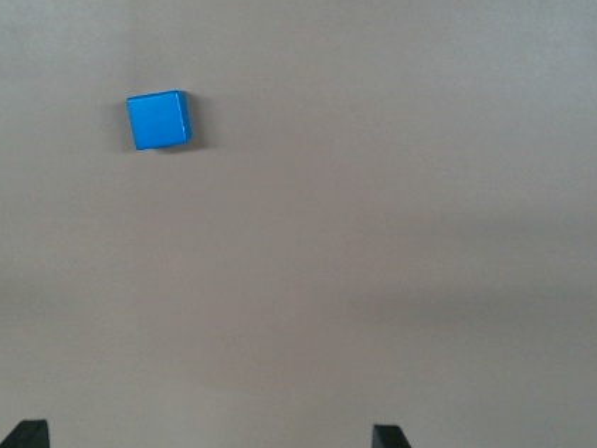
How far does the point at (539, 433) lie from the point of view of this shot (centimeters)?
Approximately 67.6 cm.

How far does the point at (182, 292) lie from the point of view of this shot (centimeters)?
Approximately 59.9 cm.

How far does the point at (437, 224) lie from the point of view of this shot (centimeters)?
Approximately 60.4 cm.

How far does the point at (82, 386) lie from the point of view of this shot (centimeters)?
Approximately 61.7 cm.

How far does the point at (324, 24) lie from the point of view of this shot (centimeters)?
Approximately 54.6 cm.

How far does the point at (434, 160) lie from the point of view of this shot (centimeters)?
Approximately 58.7 cm.

